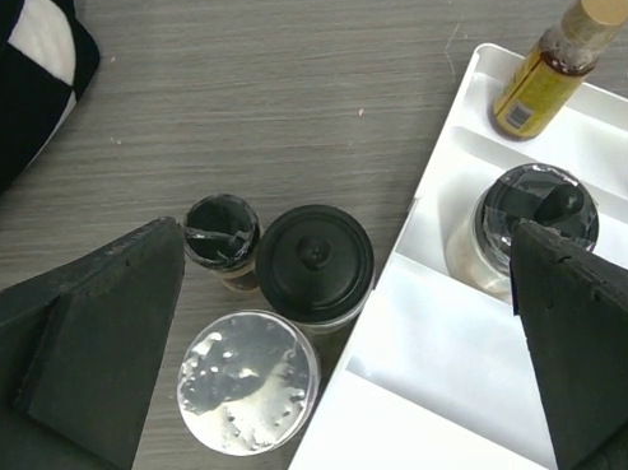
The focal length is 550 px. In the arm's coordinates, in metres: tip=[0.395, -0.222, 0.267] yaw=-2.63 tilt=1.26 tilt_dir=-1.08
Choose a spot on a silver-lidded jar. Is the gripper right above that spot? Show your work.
Silver-lidded jar: pixel (245, 381)
Spot straight below the gripper: (332, 307)
Offset right in the picture: about -0.037 m
Offset up in the picture: about -0.037 m
Picture right, in the arm's axes = (cos(yaw), sin(yaw)) = (cos(-2.63), sin(-2.63)) = (-0.872, -0.490)
Picture up, in the arm's axes = (-sin(yaw), cos(yaw)) = (0.490, -0.872)
Move = offset right * picture right + offset up * picture up = -0.037 * (-0.872, -0.490) + (-0.037) * (0.490, -0.872) = (0.014, 0.050) m
Target = tip + move = (0.395, -0.222) + (0.014, 0.050) = (0.409, -0.172) m
Length of the move = sqrt(0.014^2 + 0.050^2) = 0.052 m
Lined up (within 0.02 m)? 0.052 >= 0.02, so no
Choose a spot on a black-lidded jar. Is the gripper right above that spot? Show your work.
Black-lidded jar: pixel (316, 261)
Spot straight below the gripper: (332, 307)
Offset right in the picture: about -0.008 m
Offset up in the picture: about 0.022 m
Picture right, in the arm's axes = (cos(yaw), sin(yaw)) = (cos(-2.63), sin(-2.63)) = (-0.872, -0.490)
Picture up, in the arm's axes = (-sin(yaw), cos(yaw)) = (0.490, -0.872)
Move = offset right * picture right + offset up * picture up = -0.008 * (-0.872, -0.490) + 0.022 * (0.490, -0.872) = (0.018, -0.015) m
Target = tip + move = (0.395, -0.222) + (0.018, -0.015) = (0.413, -0.237) m
Length of the move = sqrt(0.018^2 + (-0.015)^2) = 0.023 m
Lined up (within 0.02 m)? 0.023 >= 0.02, so no
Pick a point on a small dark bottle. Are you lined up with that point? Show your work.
Small dark bottle: pixel (219, 232)
Spot straight below the gripper: (332, 307)
Offset right in the picture: about -0.060 m
Offset up in the picture: about 0.037 m
Picture right, in the arm's axes = (cos(yaw), sin(yaw)) = (cos(-2.63), sin(-2.63)) = (-0.872, -0.490)
Picture up, in the arm's axes = (-sin(yaw), cos(yaw)) = (0.490, -0.872)
Move = offset right * picture right + offset up * picture up = -0.060 * (-0.872, -0.490) + 0.037 * (0.490, -0.872) = (0.070, -0.003) m
Target = tip + move = (0.395, -0.222) + (0.070, -0.003) = (0.465, -0.225) m
Length of the move = sqrt(0.070^2 + (-0.003)^2) = 0.070 m
Lined up (within 0.02 m)? 0.070 >= 0.02, so no
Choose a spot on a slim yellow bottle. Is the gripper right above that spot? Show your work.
Slim yellow bottle: pixel (561, 69)
Spot straight below the gripper: (332, 307)
Offset right in the picture: about 0.134 m
Offset up in the picture: about 0.140 m
Picture right, in the arm's axes = (cos(yaw), sin(yaw)) = (cos(-2.63), sin(-2.63)) = (-0.872, -0.490)
Picture up, in the arm's axes = (-sin(yaw), cos(yaw)) = (0.490, -0.872)
Move = offset right * picture right + offset up * picture up = 0.134 * (-0.872, -0.490) + 0.140 * (0.490, -0.872) = (-0.048, -0.188) m
Target = tip + move = (0.395, -0.222) + (-0.048, -0.188) = (0.347, -0.410) m
Length of the move = sqrt((-0.048)^2 + (-0.188)^2) = 0.194 m
Lined up (within 0.02 m)? 0.194 >= 0.02, so no
